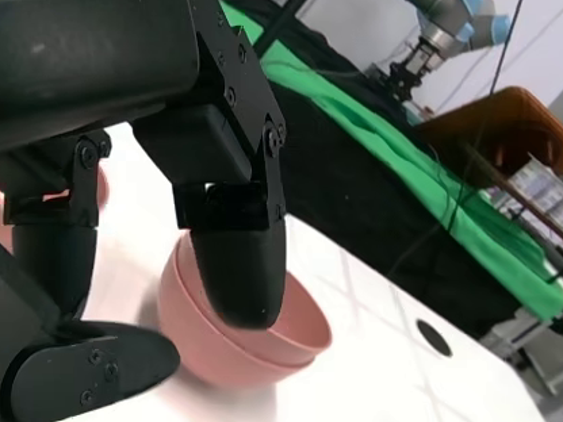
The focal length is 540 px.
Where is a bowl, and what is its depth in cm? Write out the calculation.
Pixel: (211, 357)
Edges: (159, 290), (270, 383)
Size in pixels = sqrt((270 - 159)**2 + (383 - 290)**2) = 145 px
True size ~ 8.7 cm
Distance = focal length * true size / size in pixels = 540 * 8.7 / 145 = 32.4 cm
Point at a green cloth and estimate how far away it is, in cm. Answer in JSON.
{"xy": [494, 240], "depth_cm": 100.8}
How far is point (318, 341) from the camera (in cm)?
35.6
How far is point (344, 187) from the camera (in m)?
0.936
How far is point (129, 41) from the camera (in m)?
0.077
